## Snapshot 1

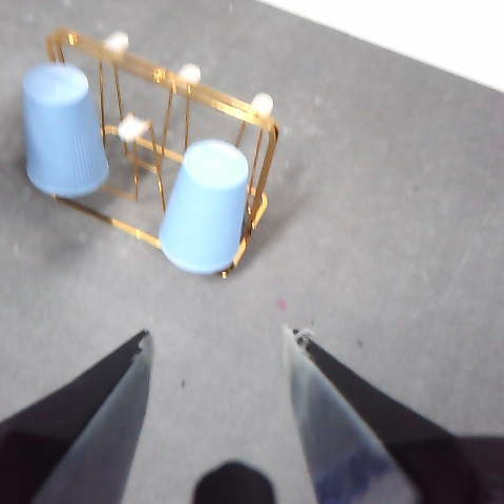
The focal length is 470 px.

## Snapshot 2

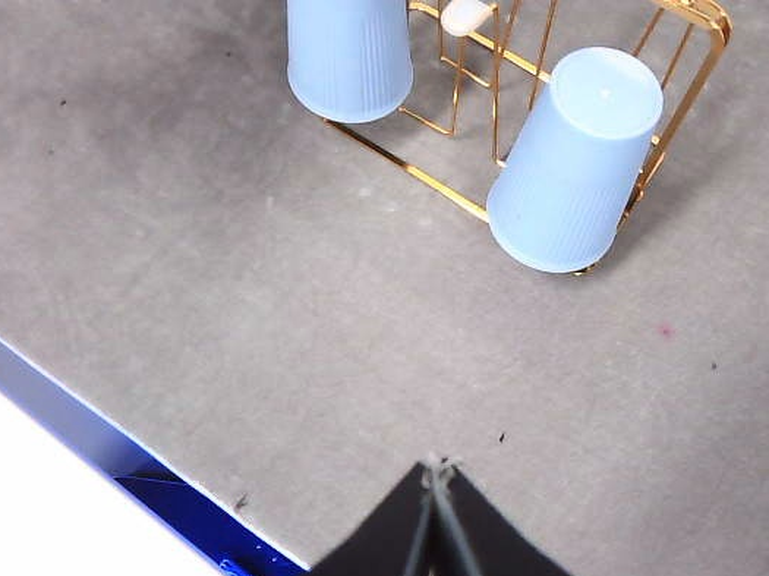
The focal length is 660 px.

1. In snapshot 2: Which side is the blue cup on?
right
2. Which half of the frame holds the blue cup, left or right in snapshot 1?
left
